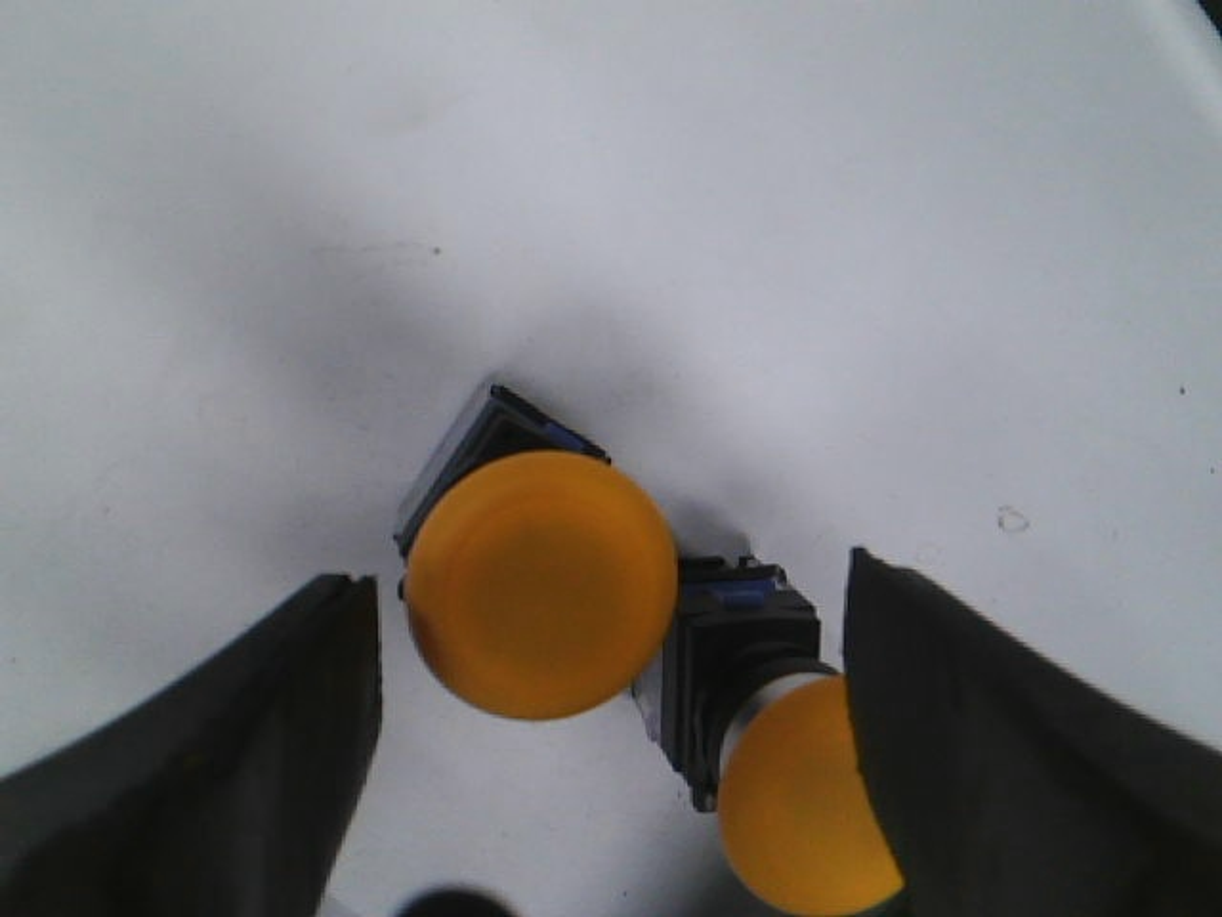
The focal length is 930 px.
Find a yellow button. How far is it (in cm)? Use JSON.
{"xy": [541, 562], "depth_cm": 13.1}
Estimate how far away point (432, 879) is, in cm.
21.4
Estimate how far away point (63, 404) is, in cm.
18.5
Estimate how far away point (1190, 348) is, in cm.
24.0
